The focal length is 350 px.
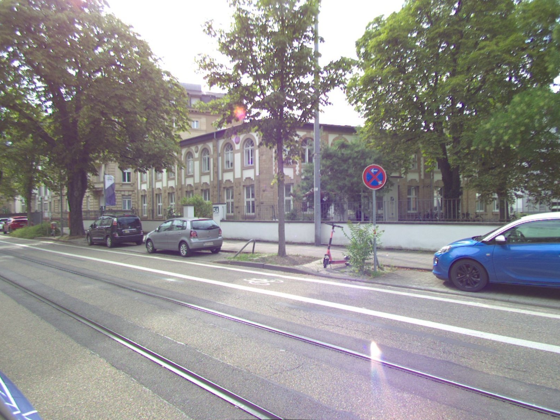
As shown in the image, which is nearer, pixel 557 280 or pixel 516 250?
pixel 557 280

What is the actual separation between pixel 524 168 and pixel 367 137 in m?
8.19

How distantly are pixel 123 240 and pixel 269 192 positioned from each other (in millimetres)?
11083

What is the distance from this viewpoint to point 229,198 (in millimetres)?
28283

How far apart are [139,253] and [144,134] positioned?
8212 millimetres

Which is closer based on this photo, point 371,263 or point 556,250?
point 556,250

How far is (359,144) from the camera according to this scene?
67.6 feet

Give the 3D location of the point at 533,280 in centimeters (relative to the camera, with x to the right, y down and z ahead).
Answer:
(436, 118, 605)

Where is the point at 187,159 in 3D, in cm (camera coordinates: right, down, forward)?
(-868, -454, 3248)

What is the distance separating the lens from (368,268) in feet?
29.0

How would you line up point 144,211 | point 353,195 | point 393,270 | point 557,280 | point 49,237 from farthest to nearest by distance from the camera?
point 144,211 → point 49,237 → point 353,195 → point 393,270 → point 557,280

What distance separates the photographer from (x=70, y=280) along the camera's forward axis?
8217mm

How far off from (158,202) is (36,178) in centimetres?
1105

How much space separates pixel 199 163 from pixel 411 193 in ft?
61.1

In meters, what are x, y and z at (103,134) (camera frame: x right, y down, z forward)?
(-9.91, -4.11, 19.57)

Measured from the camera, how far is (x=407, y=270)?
29.5ft

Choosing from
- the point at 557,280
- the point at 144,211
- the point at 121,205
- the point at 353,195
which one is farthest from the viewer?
the point at 121,205

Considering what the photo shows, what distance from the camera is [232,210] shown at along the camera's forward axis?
30514 mm

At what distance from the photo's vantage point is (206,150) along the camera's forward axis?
100ft

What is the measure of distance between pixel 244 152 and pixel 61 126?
1219 cm

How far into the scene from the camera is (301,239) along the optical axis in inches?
606

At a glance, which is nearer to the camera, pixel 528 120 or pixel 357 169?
pixel 528 120

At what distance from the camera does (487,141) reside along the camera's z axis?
52.7 ft
